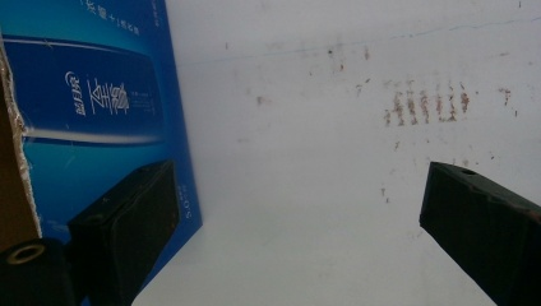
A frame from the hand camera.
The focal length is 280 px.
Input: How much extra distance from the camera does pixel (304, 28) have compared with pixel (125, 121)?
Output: By about 6.9 cm.
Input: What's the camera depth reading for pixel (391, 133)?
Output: Pixel (391, 133) sits about 25.2 cm away.
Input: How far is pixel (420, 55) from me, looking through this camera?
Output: Depth: 23.9 cm.
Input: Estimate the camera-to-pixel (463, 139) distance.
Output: It's about 24.6 cm away.
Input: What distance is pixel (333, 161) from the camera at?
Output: Close to 26.2 cm.
